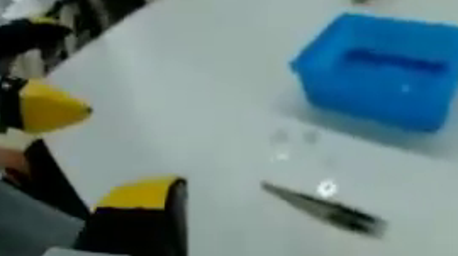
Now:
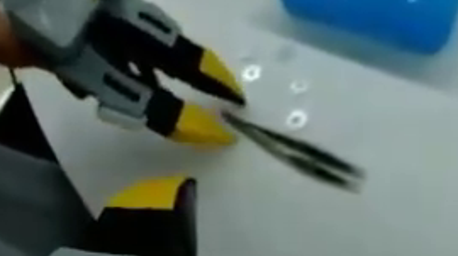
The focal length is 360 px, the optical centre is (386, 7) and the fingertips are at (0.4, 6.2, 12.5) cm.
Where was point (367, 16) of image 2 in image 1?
[380, 104]
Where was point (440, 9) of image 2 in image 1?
[437, 96]
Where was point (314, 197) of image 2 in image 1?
[345, 243]
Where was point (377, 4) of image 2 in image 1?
[384, 95]
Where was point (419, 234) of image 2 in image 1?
out of view
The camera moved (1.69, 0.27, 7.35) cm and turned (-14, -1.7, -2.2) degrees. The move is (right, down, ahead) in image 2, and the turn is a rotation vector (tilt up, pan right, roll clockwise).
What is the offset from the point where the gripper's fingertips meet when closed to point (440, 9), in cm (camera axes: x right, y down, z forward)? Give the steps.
Match in image 1: (437, 96)
Lens distortion: small
Without the rotation = (437, 96) rotated by (14, 1.7, 2.2) degrees = (445, 9)
Disparity in x = 445 - 440 = 5 px, too small to triangulate
Depth by eye ~ 24.4 cm
Right of the camera = (x - centre x) * depth / focal length = (440 - 386) * 24.4 / 360 = 3.7 cm
Down from the camera = (y - centre y) * depth / focal length = (9 - 7) * 24.4 / 360 = 0.1 cm
From the fingertips = (right, down, depth) - fingertips = (3.7, 0.1, 24.4) - (0.4, 6.2, 12.5) = (3.3, -6.1, 11.9) cm
Would the fingertips close on that exact spot? no
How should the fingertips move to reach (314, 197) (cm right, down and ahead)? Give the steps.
Match in image 1: (345, 243)
Lens distortion: too large to triangulate
Depth by eye ~ 19.9 cm
Right of the camera ~ -4.5 cm
Down from the camera ~ 11.9 cm
From the fingertips = (right, down, depth) - fingertips = (-4.5, 11.9, 19.9) - (0.4, 6.2, 12.5) = (-4.9, 5.7, 7.4) cm
Would the fingertips close on that exact spot? no
